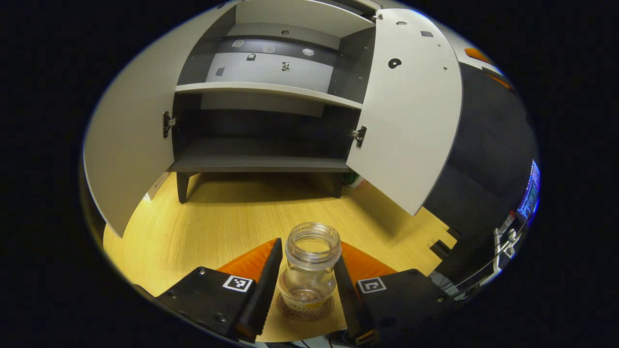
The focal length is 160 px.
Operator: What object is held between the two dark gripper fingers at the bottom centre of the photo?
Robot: A clear open jar
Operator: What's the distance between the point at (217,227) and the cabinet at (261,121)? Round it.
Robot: roughly 40 centimetres
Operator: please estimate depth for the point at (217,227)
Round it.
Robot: Somewhere near 28 centimetres.
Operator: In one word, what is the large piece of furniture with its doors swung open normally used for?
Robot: Storage
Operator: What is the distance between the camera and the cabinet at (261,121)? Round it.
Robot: Approximately 49 centimetres.
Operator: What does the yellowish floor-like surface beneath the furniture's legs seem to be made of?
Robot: Wood
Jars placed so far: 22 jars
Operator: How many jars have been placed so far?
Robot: 22 jars
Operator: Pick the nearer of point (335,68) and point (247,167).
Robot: The nearer one is point (247,167).
